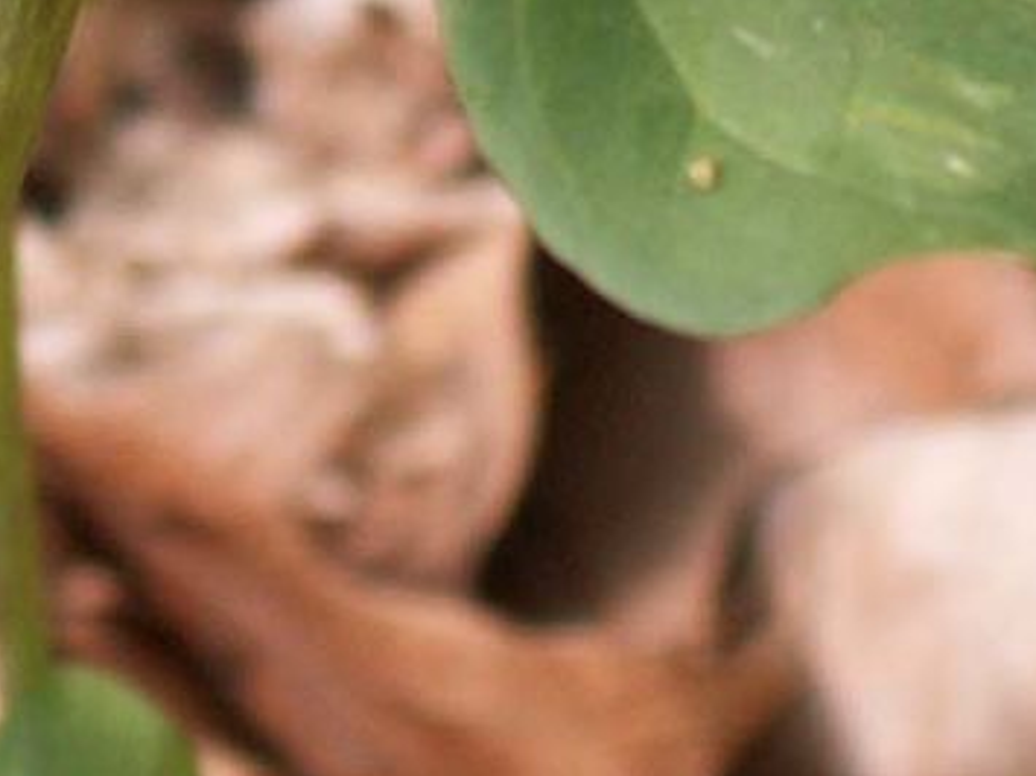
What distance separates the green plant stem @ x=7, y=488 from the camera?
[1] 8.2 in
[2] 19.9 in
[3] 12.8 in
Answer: 3
